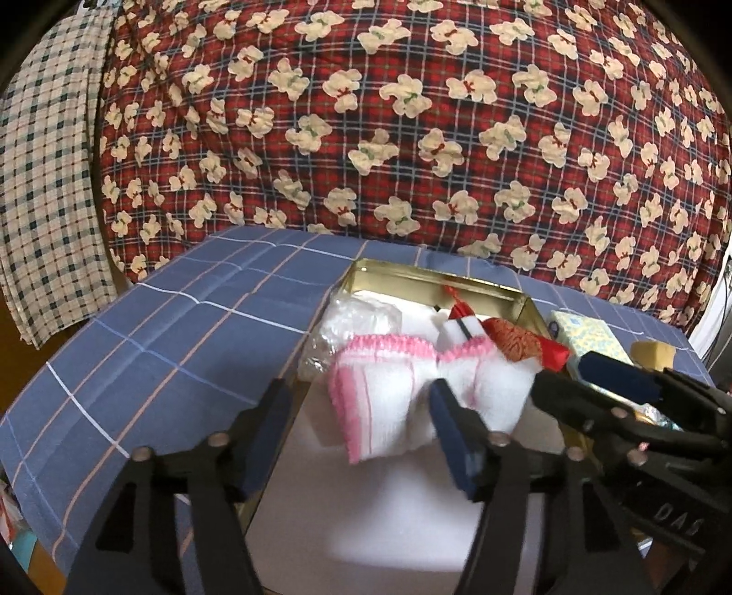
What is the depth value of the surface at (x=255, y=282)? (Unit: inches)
About 13.1 in from the camera.

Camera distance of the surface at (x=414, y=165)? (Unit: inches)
15.0 in, roughly.

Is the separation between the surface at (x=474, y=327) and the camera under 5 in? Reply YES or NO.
NO

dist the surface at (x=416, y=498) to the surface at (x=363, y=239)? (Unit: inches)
Around 16.4 in, point to point.

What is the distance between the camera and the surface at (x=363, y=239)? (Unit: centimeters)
47.7 cm.

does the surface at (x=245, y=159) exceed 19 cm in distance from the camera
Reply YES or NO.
YES

